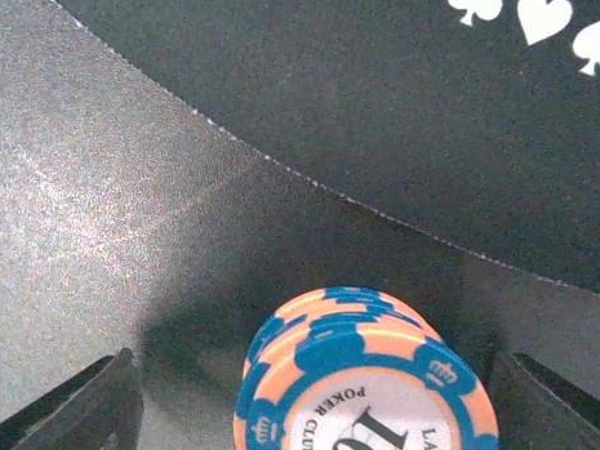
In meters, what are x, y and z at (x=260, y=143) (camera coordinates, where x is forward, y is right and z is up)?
(0.088, -0.007, 0.014)

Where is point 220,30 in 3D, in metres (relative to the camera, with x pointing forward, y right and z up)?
(0.084, -0.014, 0.033)

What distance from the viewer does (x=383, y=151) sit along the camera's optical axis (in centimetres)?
8.7

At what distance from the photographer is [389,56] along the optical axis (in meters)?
0.083

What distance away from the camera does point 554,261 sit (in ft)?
0.295

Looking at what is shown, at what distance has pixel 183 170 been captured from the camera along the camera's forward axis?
0.304 ft

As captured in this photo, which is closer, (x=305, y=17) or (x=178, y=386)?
(x=305, y=17)

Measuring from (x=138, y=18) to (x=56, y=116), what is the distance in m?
0.024

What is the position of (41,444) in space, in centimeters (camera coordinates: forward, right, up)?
(6.3, -3.2, -2.7)

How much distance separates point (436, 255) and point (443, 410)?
0.028 metres

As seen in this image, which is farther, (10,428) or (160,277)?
(160,277)

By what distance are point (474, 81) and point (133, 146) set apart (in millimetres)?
61

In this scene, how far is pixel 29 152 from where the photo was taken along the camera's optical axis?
94 mm

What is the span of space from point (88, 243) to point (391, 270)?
58 millimetres

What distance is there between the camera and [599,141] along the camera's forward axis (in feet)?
0.277

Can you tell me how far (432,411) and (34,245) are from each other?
7.9cm

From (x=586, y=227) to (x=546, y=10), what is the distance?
0.123 ft

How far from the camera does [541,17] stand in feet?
0.263

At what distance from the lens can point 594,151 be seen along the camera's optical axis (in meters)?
0.085

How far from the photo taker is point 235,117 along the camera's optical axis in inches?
3.44
